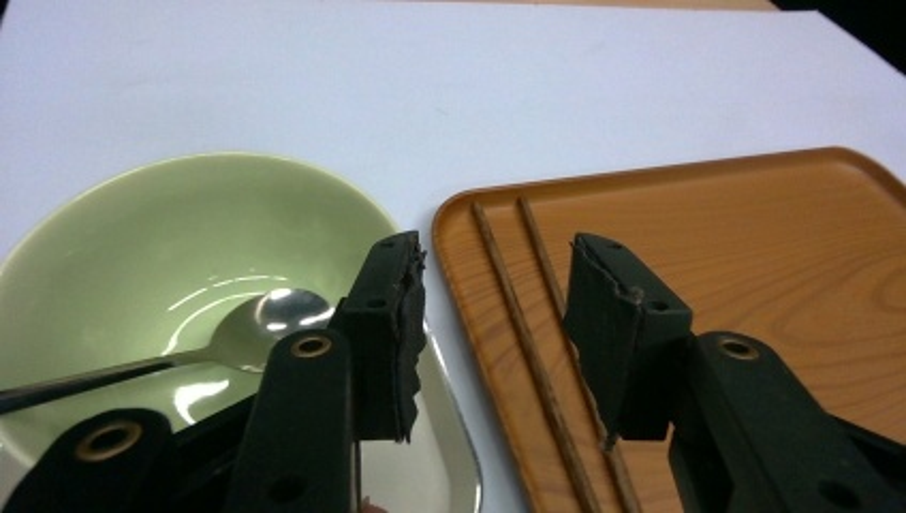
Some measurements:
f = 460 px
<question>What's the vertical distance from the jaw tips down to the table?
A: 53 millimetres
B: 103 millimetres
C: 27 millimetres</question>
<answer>B</answer>
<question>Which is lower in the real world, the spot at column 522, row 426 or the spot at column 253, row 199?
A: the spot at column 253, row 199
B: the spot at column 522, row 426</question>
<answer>B</answer>
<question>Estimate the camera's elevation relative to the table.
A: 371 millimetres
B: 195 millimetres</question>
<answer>B</answer>
